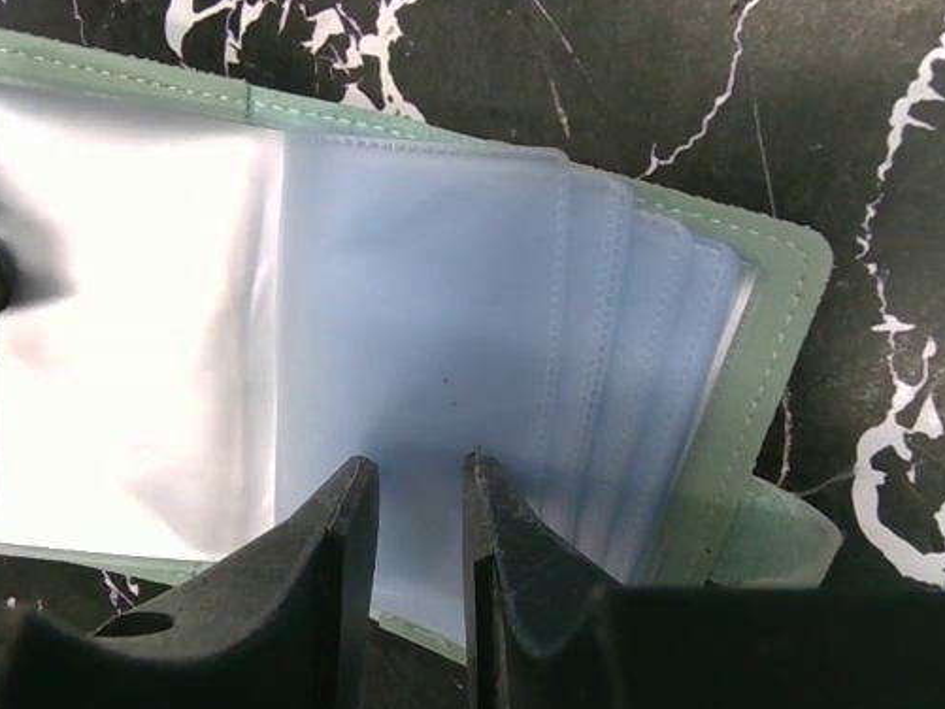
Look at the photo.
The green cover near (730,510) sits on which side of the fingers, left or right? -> Right
